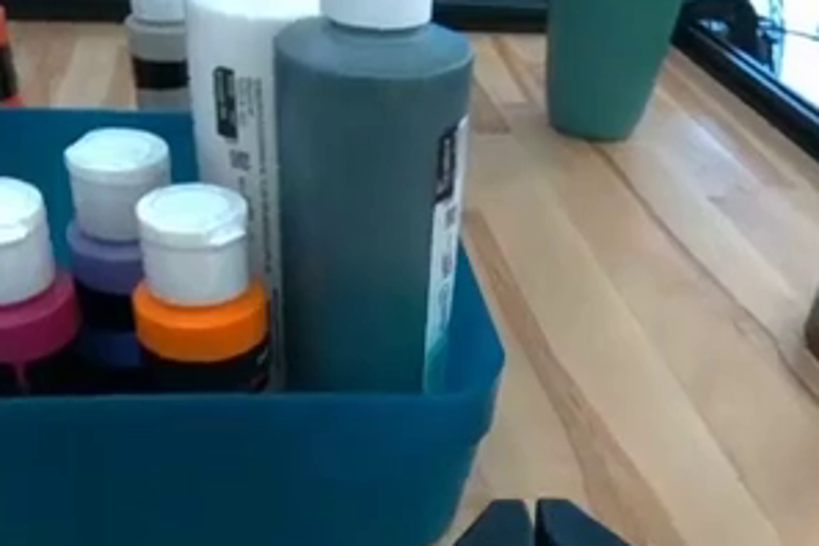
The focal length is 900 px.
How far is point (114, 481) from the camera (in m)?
0.23
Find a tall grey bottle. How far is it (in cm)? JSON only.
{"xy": [373, 70], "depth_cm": 20.3}
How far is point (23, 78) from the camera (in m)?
0.56
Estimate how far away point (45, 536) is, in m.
0.24
